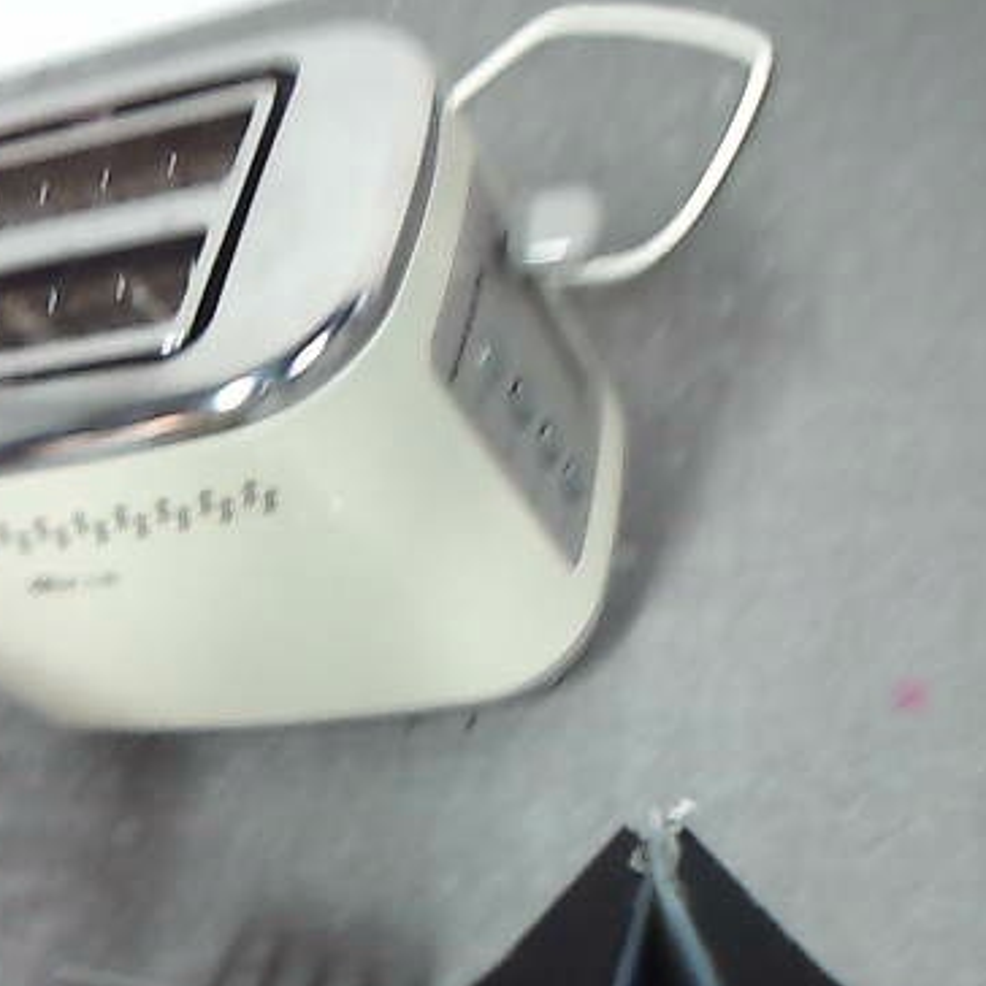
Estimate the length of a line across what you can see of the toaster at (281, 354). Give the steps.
Actual size ~ 21.7 cm
Edge pixels: (260, 39), (307, 718)
Size in pixels = sqrt((307 - 260)**2 + (718 - 39)**2) = 681 px
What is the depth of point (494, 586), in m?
0.376
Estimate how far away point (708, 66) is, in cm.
59.6
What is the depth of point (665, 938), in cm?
11.1
